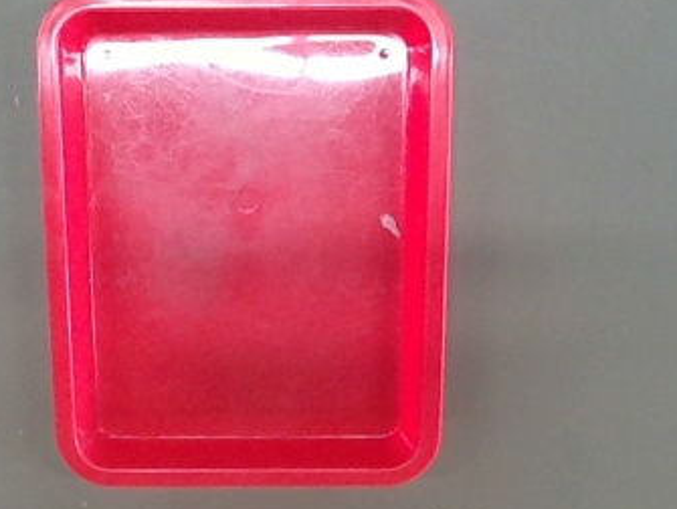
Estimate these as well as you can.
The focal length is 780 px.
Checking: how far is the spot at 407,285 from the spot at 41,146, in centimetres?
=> ~26.3 cm
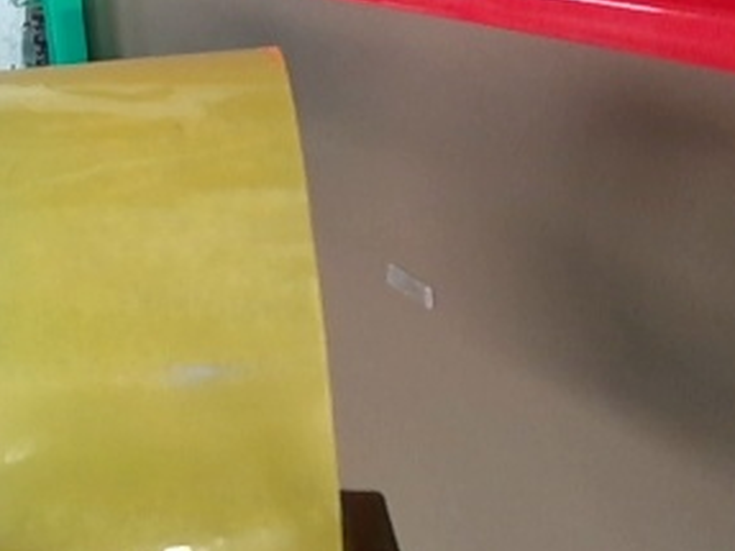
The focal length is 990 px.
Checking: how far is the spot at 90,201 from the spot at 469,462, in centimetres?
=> ~30.7 cm
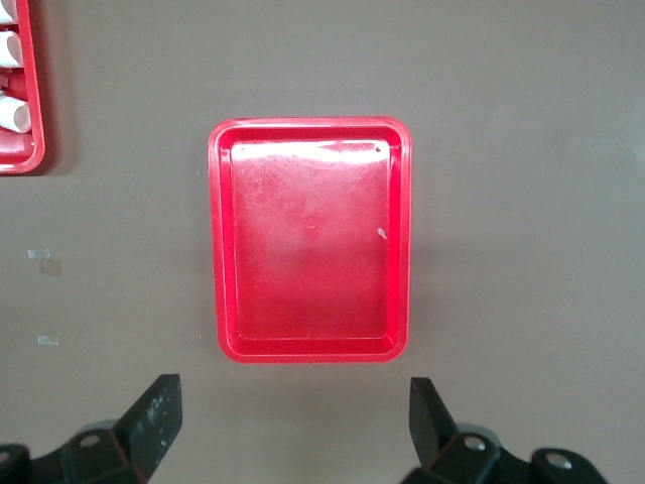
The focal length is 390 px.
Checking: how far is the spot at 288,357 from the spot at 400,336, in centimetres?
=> ~16.0 cm
